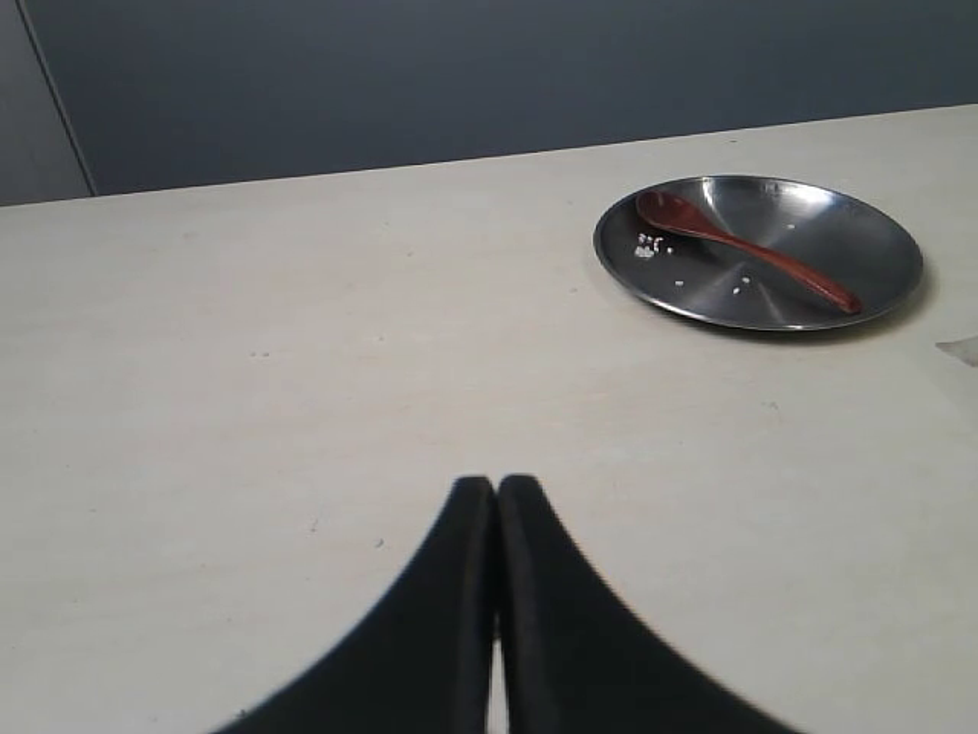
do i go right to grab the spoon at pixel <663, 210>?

yes

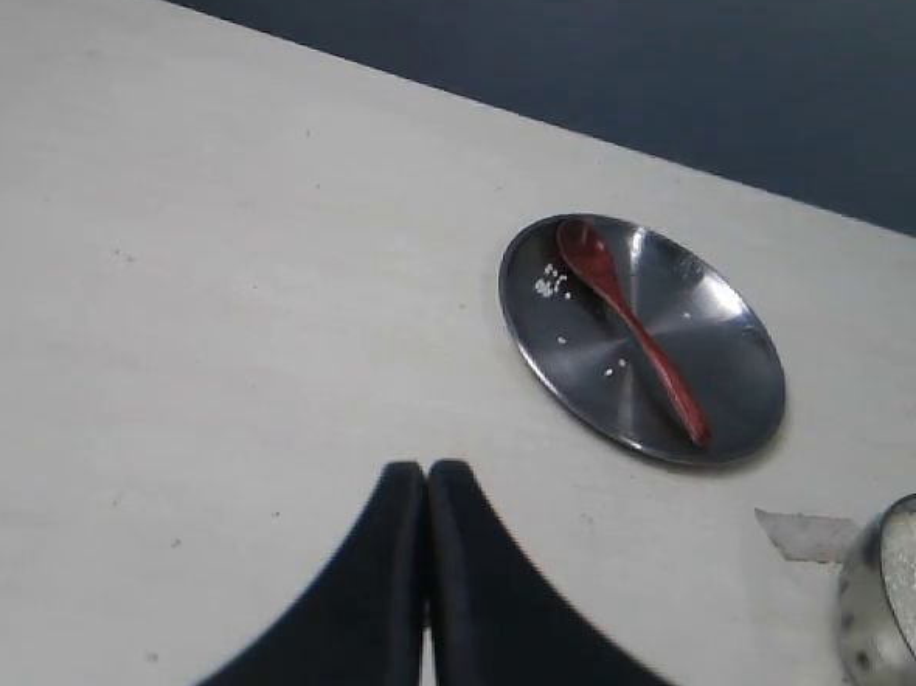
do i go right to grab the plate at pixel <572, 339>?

yes

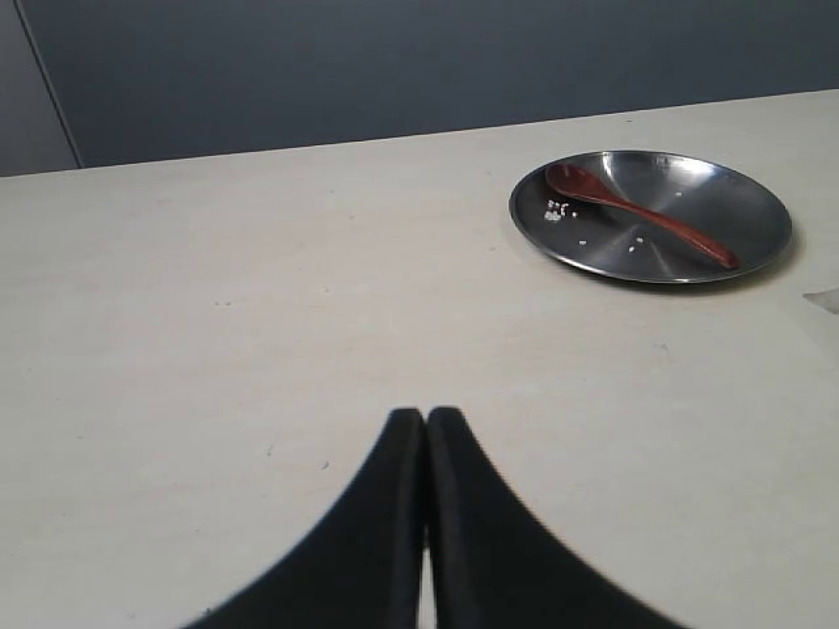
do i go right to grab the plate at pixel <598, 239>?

yes

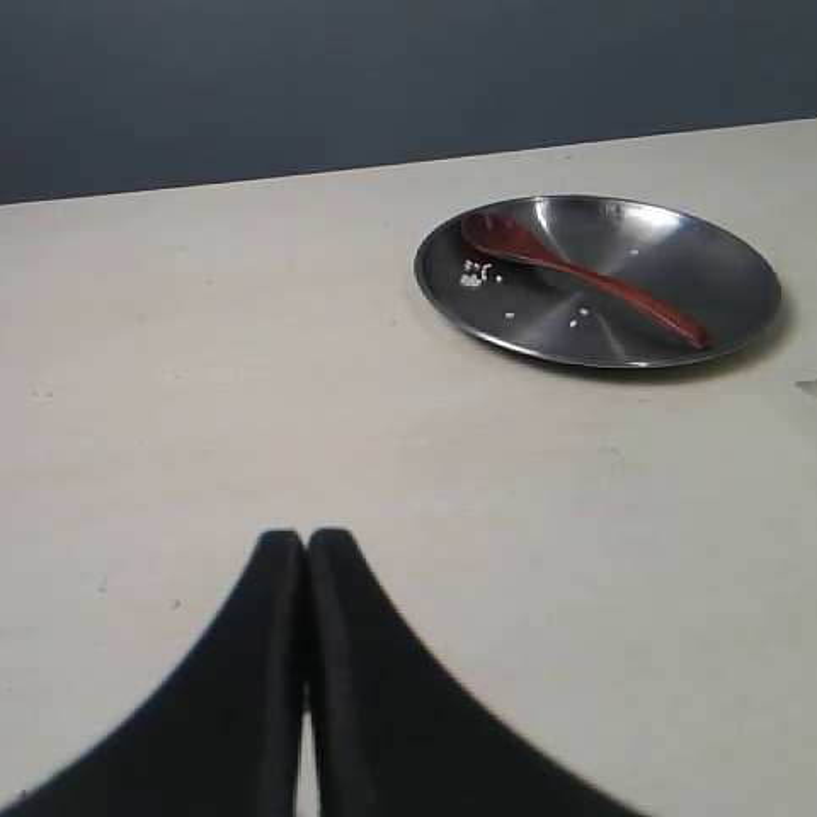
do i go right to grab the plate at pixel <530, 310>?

yes

